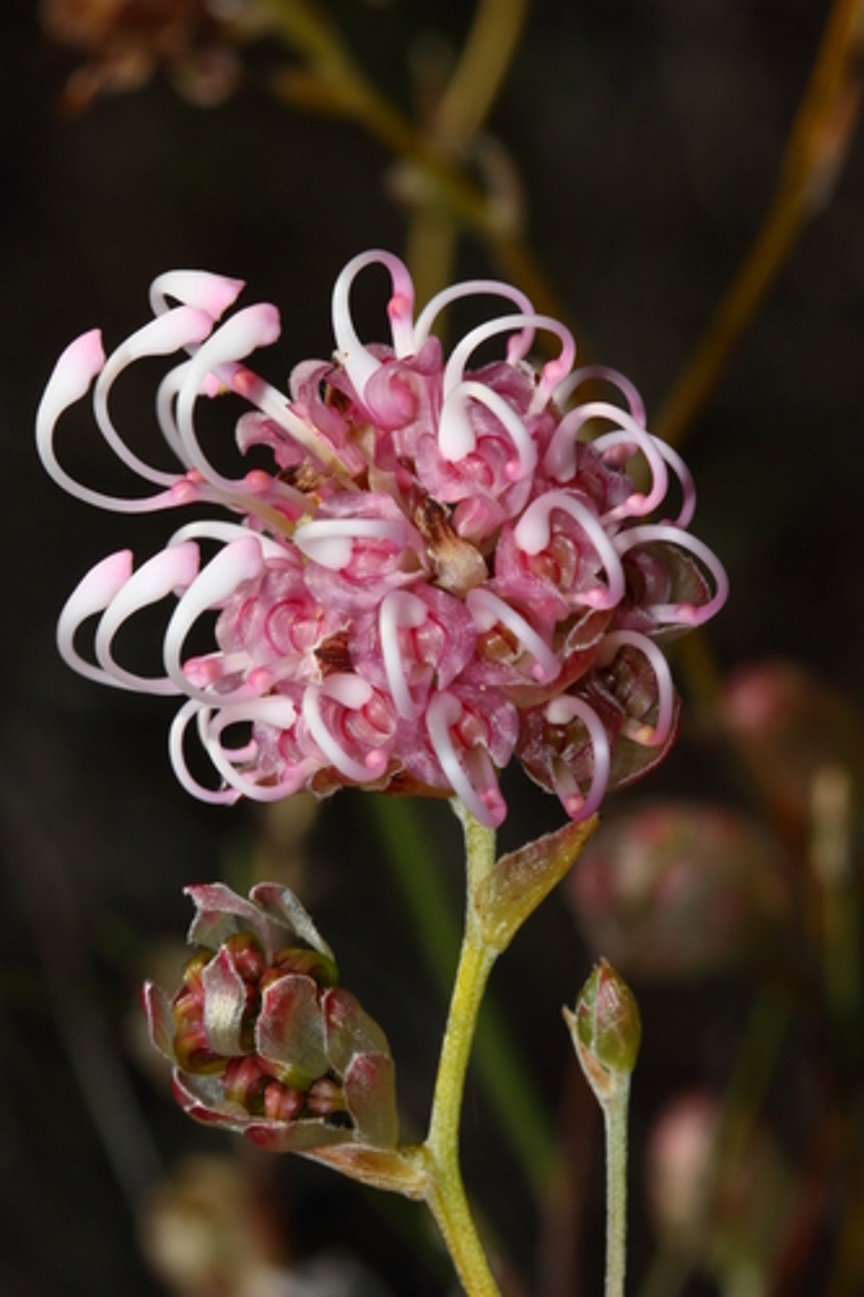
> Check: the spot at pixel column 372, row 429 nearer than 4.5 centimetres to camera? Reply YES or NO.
NO
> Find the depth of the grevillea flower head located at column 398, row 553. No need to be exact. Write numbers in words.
Nine centimetres
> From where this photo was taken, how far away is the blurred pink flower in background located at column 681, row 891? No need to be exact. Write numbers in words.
Fourteen centimetres
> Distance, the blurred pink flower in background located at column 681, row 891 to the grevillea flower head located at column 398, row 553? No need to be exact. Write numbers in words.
Six centimetres
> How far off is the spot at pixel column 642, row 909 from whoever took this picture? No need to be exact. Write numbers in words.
Fourteen centimetres
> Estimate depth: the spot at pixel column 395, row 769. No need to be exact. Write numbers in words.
Ten centimetres
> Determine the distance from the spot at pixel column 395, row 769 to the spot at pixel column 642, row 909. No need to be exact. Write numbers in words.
Five centimetres
